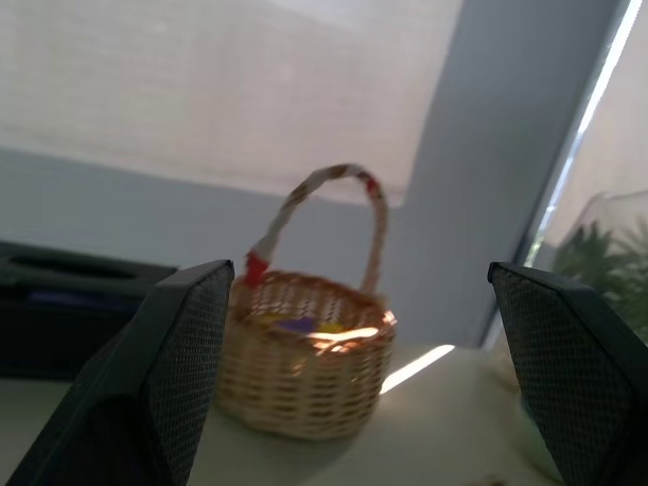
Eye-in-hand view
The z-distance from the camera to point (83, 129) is 62 centimetres.
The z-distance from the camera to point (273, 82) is 69 centimetres.
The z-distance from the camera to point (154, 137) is 66 centimetres.
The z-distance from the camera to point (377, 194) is 45 centimetres.
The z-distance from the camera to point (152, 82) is 63 centimetres.
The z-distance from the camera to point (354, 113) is 76 centimetres.
